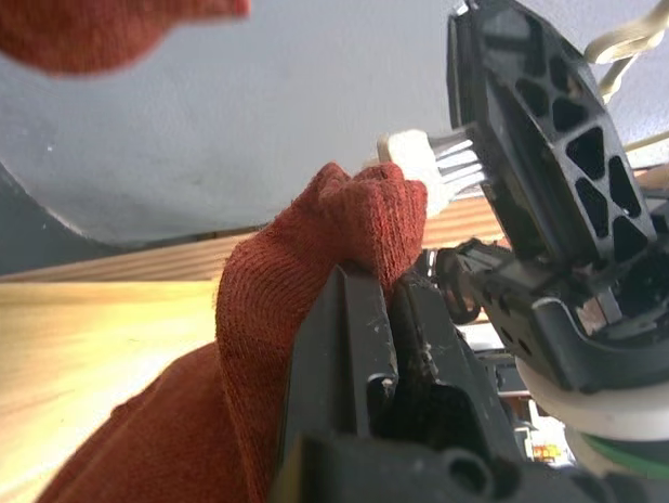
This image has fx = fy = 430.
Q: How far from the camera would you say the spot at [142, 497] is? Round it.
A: In this image, the depth of the spot at [142, 497] is roughly 9 cm.
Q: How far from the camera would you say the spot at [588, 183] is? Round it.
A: In this image, the depth of the spot at [588, 183] is roughly 11 cm.
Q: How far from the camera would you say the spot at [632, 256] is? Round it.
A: In this image, the depth of the spot at [632, 256] is roughly 11 cm.
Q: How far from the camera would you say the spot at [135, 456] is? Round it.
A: In this image, the depth of the spot at [135, 456] is roughly 10 cm.
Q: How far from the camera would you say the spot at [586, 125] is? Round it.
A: In this image, the depth of the spot at [586, 125] is roughly 11 cm.
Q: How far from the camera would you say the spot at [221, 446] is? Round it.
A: In this image, the depth of the spot at [221, 446] is roughly 10 cm.
